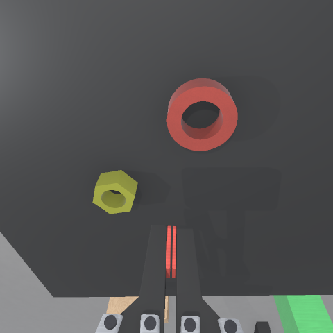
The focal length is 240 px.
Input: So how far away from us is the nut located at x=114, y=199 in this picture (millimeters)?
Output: 253 mm.
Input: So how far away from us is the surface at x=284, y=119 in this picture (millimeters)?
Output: 201 mm.
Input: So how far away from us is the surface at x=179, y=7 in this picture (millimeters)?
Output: 158 mm.
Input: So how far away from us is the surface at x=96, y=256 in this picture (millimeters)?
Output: 332 mm.
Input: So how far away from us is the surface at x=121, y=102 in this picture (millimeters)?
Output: 198 mm.
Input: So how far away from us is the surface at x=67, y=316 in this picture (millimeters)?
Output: 2079 mm.
